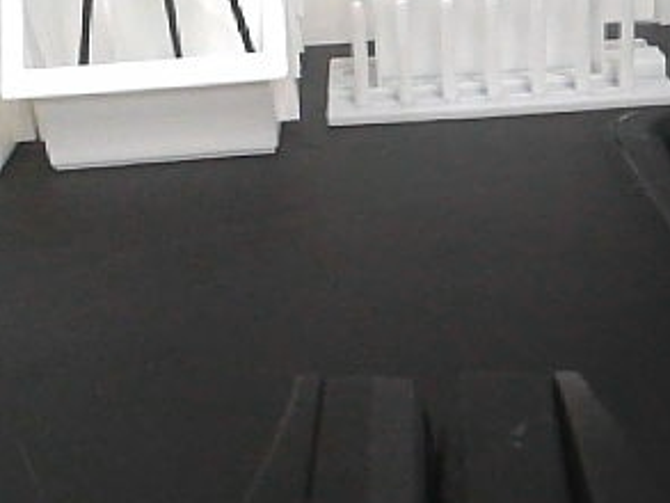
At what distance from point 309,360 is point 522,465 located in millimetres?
375

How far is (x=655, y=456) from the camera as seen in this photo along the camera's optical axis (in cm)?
39.6

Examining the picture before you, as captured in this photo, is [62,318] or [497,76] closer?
[62,318]

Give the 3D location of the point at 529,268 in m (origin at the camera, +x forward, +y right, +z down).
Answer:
(0.522, 0.090, 0.008)

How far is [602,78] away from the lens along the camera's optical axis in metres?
0.70

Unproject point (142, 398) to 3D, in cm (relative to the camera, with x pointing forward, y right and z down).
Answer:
(46.1, -7.4, 5.7)

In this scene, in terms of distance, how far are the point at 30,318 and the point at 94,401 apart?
8.0cm

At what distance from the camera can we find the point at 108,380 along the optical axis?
474 mm

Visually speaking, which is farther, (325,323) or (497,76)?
(497,76)

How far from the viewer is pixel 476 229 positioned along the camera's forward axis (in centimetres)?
56.2

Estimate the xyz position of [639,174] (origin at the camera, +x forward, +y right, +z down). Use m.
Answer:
(0.594, 0.163, -0.040)

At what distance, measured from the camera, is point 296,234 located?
1.883 feet

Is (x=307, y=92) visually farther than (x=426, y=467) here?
Yes

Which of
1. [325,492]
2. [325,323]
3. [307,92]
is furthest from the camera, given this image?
[307,92]

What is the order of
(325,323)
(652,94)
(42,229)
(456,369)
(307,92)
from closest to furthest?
(456,369) < (325,323) < (42,229) < (652,94) < (307,92)

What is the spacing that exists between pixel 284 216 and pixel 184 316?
0.332 ft

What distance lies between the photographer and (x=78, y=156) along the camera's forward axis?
26.46 inches

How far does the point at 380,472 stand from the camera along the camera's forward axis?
0.321 ft

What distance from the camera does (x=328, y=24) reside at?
0.85 metres

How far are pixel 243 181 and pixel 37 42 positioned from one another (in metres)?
0.15

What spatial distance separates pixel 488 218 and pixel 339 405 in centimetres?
46.9

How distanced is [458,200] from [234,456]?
221 millimetres

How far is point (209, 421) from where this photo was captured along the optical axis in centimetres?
44.2
